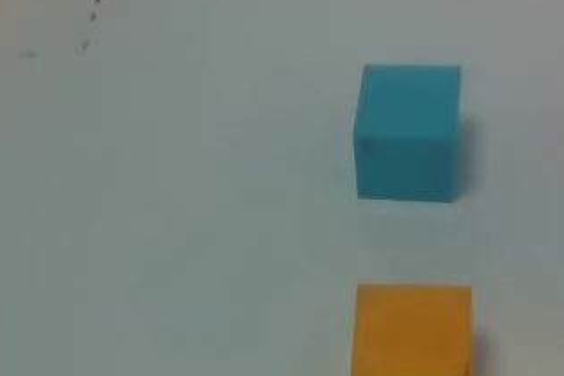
the sky-blue block at (406, 130), width
(A) 23 mm
(B) 13 mm
(C) 39 mm
C

Give me the direct distance from the orange block at (411, 373) to the sky-blue block at (406, 130).
(A) 68 mm
(B) 105 mm
B

